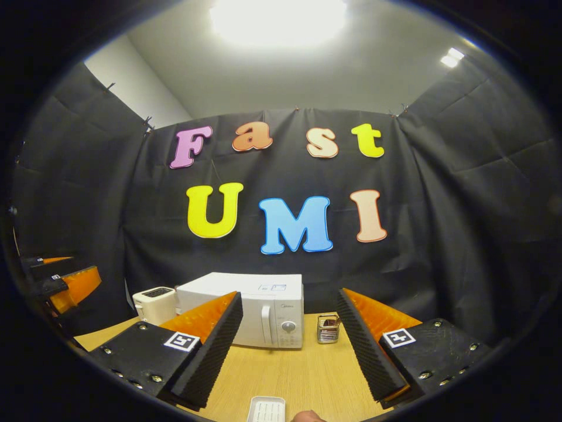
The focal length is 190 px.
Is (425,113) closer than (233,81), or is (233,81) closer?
(425,113)

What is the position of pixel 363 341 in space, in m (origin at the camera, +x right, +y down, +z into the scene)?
(0.046, 0.084, 0.074)

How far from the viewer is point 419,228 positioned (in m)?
0.793

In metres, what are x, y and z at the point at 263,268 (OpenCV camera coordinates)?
(-0.088, 0.314, 0.862)

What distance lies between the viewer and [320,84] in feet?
6.077

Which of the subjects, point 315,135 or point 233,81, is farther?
point 233,81

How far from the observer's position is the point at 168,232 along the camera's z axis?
0.913 meters

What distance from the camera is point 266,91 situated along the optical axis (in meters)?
2.059

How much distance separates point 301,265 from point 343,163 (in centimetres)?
65.6

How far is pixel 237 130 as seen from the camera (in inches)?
41.32

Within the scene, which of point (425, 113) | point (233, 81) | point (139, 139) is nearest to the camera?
point (425, 113)

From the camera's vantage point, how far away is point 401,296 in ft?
2.423

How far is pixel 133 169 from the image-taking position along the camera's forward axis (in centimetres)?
95.3

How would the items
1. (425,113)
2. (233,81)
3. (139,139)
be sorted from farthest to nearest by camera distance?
(233,81), (139,139), (425,113)

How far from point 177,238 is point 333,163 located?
3.195ft

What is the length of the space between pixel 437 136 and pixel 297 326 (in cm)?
117.6

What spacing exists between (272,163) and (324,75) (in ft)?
5.944

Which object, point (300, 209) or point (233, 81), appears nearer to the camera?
point (300, 209)

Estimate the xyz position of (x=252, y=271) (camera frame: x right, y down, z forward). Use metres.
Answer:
(-0.139, 0.329, 0.860)

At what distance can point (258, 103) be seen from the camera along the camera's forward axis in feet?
7.508

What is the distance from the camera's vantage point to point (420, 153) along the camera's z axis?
32.76 inches

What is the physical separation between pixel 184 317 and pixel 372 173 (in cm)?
106.8

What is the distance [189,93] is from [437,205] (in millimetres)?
3114
